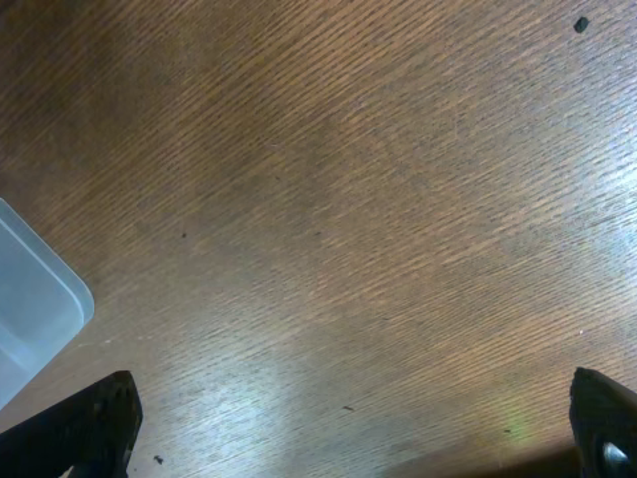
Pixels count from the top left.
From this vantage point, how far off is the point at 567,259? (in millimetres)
The camera is 172 mm from the point at 567,259.
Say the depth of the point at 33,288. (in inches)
Somewhere near 9.2 in.
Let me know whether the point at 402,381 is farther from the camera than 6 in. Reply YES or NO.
YES
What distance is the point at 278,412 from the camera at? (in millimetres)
It's roughly 237 mm from the lens.
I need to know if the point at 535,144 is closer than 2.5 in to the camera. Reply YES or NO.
NO
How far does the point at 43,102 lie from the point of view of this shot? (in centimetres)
I'd say 19.2 cm.
